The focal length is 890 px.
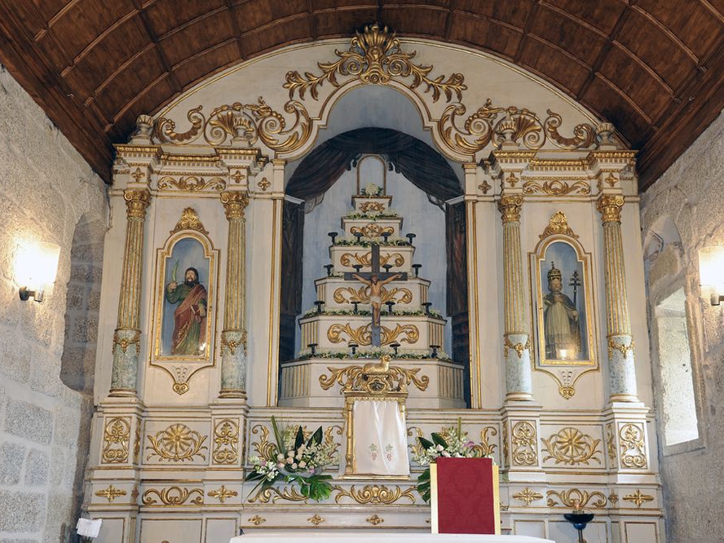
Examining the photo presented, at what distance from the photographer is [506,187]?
1055cm

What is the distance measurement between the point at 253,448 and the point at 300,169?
3.78m

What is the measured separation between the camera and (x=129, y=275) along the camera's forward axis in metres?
10.2

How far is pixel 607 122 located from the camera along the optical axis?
10.8 m

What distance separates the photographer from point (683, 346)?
10.2 metres

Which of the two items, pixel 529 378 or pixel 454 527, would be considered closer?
pixel 454 527

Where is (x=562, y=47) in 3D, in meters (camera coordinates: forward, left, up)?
(10.47, -2.37, 2.65)

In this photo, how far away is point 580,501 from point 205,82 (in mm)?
6666

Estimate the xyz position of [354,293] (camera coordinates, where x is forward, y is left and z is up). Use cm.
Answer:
(1103, 10, -28)

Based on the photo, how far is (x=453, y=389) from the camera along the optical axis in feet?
34.6

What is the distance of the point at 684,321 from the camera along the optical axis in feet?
33.7

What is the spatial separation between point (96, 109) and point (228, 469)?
4.22 meters

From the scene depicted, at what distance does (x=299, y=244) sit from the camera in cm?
1150

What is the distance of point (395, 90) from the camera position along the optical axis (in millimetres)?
11136

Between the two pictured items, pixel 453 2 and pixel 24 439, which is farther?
pixel 453 2

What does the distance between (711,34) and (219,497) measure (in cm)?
679

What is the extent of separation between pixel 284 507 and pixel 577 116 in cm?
591

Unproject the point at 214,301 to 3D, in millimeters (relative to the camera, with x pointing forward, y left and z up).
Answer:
(10400, 1723, -349)

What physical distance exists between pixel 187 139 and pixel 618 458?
247 inches

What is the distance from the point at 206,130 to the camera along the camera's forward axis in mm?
10989
